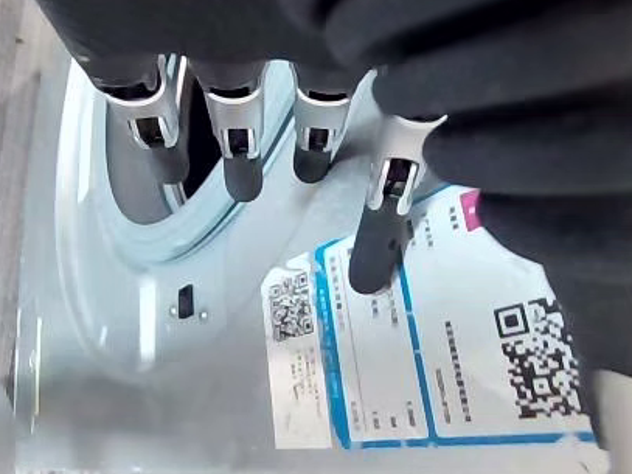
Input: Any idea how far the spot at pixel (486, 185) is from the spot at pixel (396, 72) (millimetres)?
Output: Taking depth into account, the spot at pixel (486, 185) and the spot at pixel (396, 72) are 21mm apart.
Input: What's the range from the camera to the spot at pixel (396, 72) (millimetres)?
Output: From the look of it, the spot at pixel (396, 72) is 67mm from the camera.
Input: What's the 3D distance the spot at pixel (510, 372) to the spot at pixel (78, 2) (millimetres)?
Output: The vector from the spot at pixel (510, 372) to the spot at pixel (78, 2) has a length of 123mm.
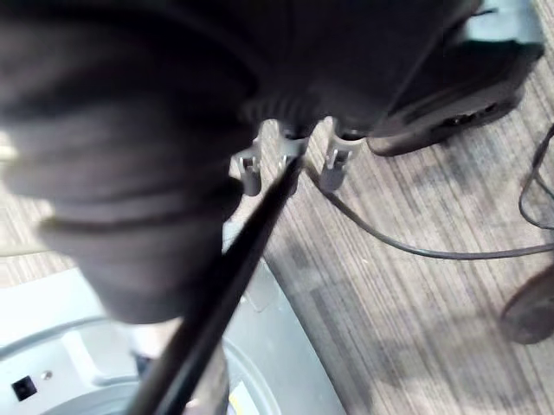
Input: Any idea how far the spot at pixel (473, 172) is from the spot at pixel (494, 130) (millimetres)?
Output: Taking depth into account, the spot at pixel (473, 172) and the spot at pixel (494, 130) are 61mm apart.
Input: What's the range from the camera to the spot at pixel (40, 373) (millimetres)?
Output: From the look of it, the spot at pixel (40, 373) is 248mm from the camera.
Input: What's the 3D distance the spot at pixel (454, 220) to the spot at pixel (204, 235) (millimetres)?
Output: The vector from the spot at pixel (454, 220) to the spot at pixel (204, 235) has a length of 458mm.
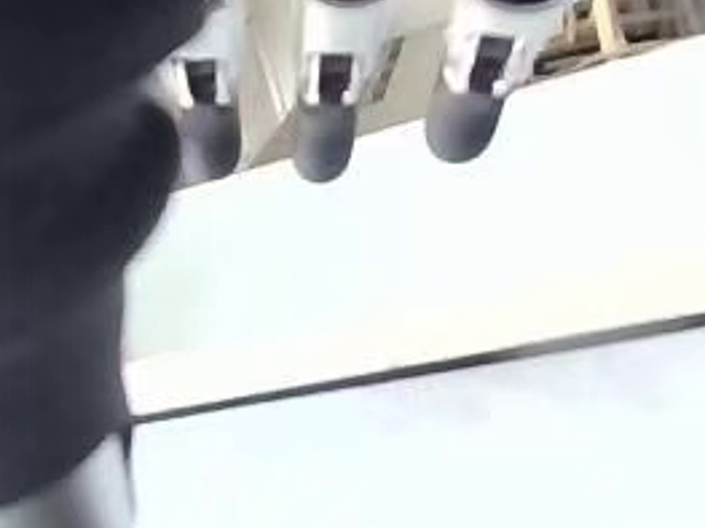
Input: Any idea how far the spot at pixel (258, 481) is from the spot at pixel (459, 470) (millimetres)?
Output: Taking depth into account, the spot at pixel (258, 481) and the spot at pixel (459, 470) are 149mm apart.
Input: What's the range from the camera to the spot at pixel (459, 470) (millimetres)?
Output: From the look of it, the spot at pixel (459, 470) is 580mm from the camera.
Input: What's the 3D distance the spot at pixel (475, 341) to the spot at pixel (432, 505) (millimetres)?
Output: The vector from the spot at pixel (475, 341) to the spot at pixel (432, 505) has a length of 137mm.
